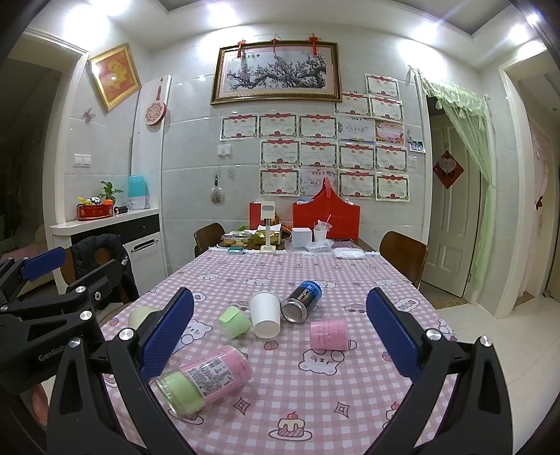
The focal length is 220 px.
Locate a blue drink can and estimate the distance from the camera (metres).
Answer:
(302, 301), 0.445 metres

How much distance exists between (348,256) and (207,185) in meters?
1.121

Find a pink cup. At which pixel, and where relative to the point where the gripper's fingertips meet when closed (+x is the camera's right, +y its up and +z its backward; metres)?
[328,334], offset (0.085, -0.151, -0.214)

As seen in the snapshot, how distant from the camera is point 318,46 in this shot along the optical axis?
123.1cm

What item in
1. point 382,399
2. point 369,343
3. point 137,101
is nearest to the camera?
point 382,399

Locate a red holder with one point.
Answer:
[309, 217]

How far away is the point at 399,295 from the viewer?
55.0cm

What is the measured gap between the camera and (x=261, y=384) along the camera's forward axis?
275 mm

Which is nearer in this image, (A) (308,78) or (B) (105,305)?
(B) (105,305)

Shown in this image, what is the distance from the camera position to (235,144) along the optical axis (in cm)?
145.2

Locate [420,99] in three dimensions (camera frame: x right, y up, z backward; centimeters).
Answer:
(113.5, 103.5, -123.3)

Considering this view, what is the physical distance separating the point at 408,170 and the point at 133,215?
2007mm

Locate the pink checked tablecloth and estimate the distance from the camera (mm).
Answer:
(315, 402), 236 mm

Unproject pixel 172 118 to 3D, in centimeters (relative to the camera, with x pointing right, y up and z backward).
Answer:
(-88.1, 90.2, -145.5)

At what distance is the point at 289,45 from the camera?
1252mm

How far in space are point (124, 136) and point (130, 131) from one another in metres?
0.099

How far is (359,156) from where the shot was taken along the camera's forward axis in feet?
4.541

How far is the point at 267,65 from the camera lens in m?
1.305

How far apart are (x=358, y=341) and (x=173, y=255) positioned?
164.8 centimetres

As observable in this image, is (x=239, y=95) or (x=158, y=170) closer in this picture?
(x=239, y=95)

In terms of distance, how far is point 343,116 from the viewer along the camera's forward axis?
1.345 metres
